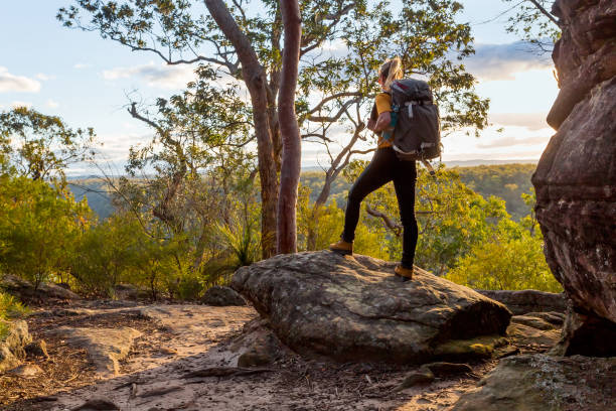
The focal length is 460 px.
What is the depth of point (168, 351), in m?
4.914
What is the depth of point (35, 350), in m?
4.426
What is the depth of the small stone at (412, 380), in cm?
316.4
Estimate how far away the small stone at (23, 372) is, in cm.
400.8
